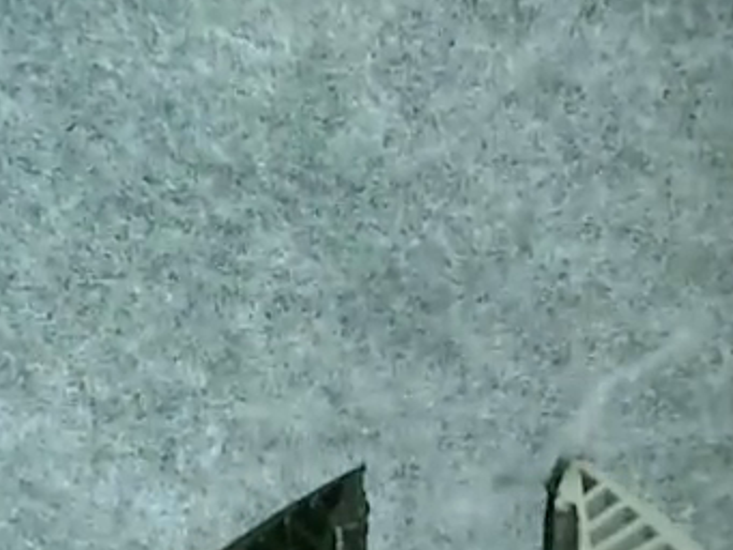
**What is the distance between the camera and the point at (22, 153) in inches?**
6.5

**Camera-to-point at (512, 280) range in inches?**
6.2

**Could you estimate how far the point at (426, 428) is from the camera in inches?**
6.2

**Let me know the depth of the point at (16, 362). I need it in inches.**
6.5

**Tell me the distance from the viewpoint to the point at (33, 465). I need it in inches.**
6.5

**Q: distance between the point at (426, 428) and the point at (228, 203) in inches?**
1.9

**depth of the point at (228, 203)
I need it in inches.**
6.4

**Depth estimate for the point at (688, 233), please. I need it in inches.**
6.1

